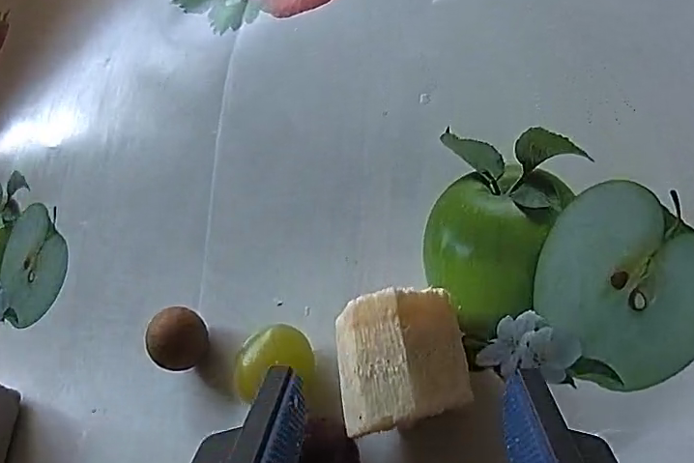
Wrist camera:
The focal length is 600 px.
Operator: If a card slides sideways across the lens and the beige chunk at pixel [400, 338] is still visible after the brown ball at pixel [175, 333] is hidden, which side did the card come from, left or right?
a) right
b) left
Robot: b)
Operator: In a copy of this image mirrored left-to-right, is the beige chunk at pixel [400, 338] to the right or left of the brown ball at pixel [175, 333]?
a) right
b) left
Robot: b)
